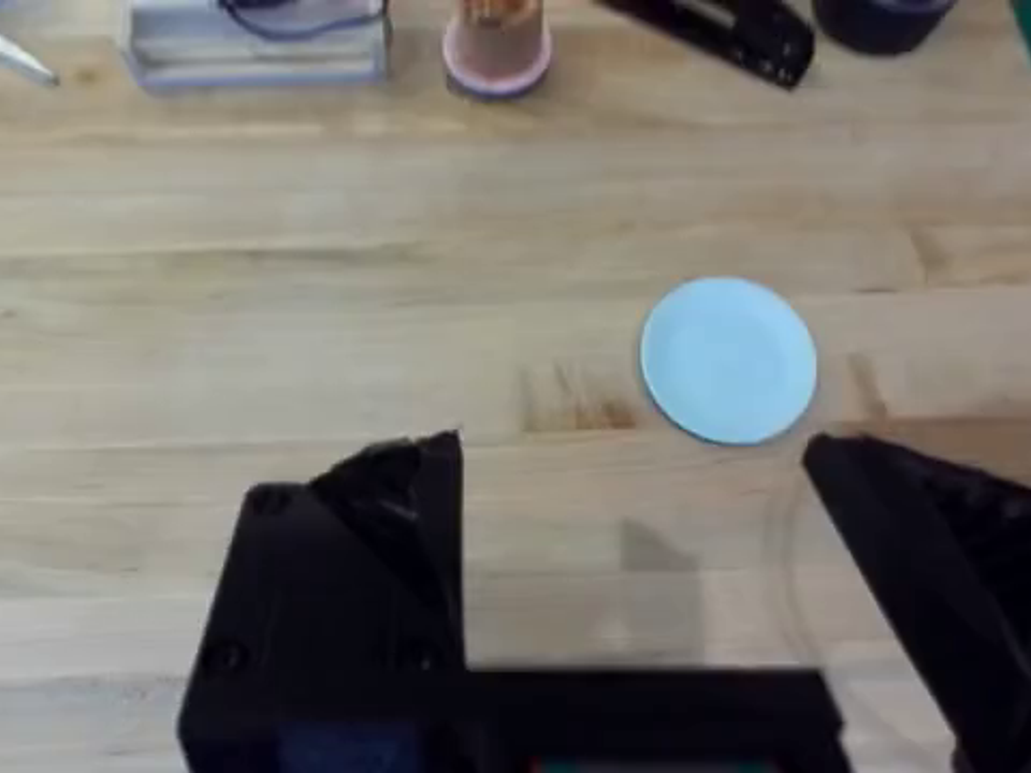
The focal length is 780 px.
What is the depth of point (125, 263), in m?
0.54
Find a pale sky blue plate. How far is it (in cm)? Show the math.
Location: (729, 359)
Edge pixels: (639, 361), (817, 361)
Apparent span = 817 − 639 = 178 px
Actual span ≈ 11.6 cm
Distance = focal length × actual span / apparent span = 780 × 11.6 / 178 = 50.8 cm
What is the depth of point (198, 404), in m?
0.51
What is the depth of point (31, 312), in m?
0.53
